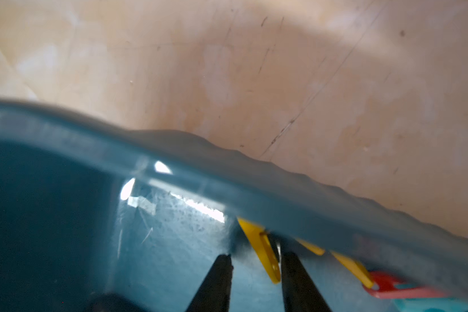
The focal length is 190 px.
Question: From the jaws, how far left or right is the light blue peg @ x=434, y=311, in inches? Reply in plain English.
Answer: Roughly 3.4 in to the right for the light blue peg @ x=434, y=311.

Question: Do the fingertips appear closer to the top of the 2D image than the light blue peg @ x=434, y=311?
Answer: Yes.

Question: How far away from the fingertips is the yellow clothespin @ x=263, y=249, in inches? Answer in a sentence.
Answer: I'd put it at 0.6 in.

